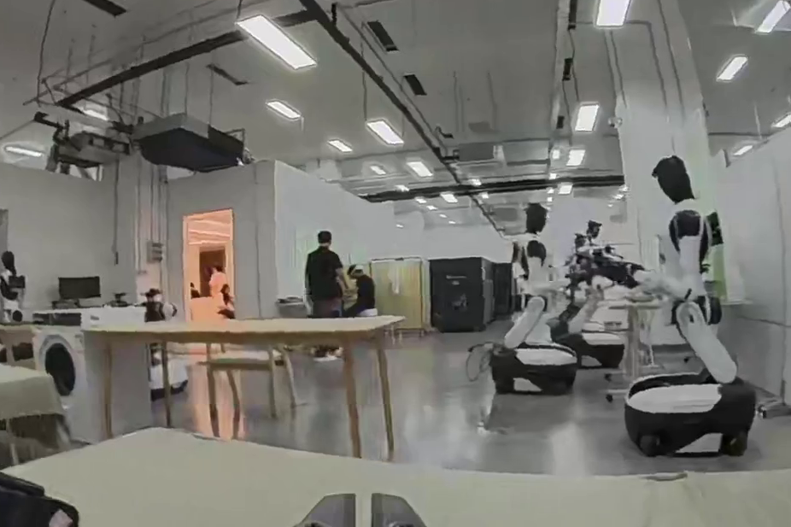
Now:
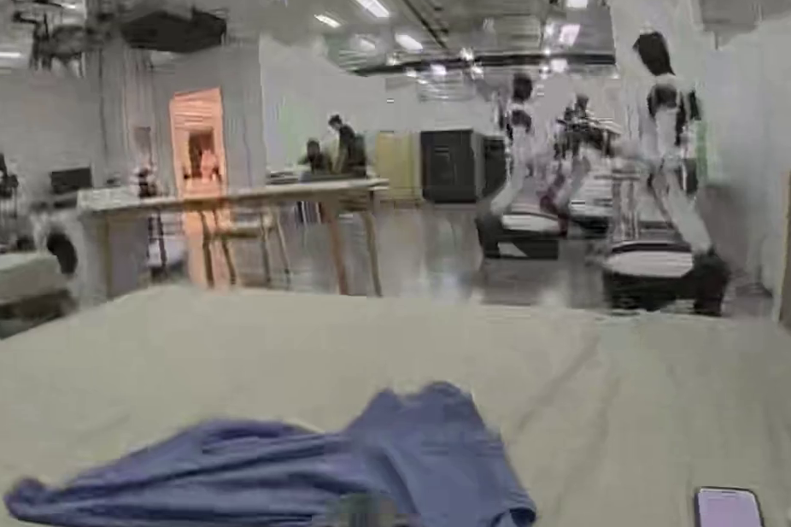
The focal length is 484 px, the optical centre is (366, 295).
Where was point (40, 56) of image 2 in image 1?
[59, 160]
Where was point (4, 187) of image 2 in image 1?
[11, 287]
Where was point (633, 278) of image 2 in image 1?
[659, 416]
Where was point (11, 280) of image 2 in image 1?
[4, 397]
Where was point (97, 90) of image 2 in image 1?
[112, 202]
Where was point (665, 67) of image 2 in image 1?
[685, 194]
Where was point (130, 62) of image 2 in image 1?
[146, 177]
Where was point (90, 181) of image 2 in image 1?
[98, 293]
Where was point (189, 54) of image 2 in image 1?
[204, 173]
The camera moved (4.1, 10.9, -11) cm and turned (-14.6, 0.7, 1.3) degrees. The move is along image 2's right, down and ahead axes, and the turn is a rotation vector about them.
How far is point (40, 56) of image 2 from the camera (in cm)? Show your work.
Same point in image 1: (59, 160)
Lens distortion: too large to triangulate
Depth by eye ≈ 610.4 cm
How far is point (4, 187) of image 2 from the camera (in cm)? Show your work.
Same point in image 1: (11, 287)
Lens distortion: too large to triangulate
Depth by eye ≈ 498.3 cm
